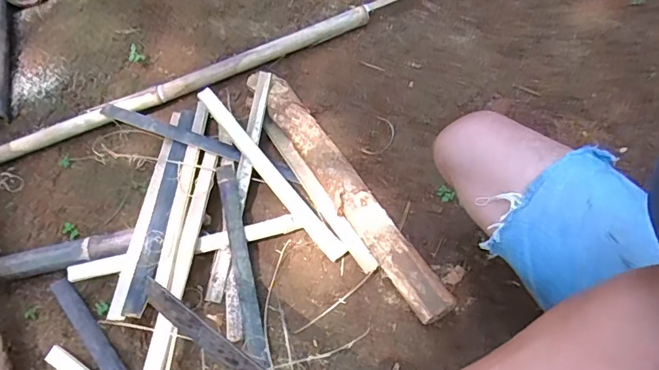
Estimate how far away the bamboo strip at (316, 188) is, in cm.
87.2
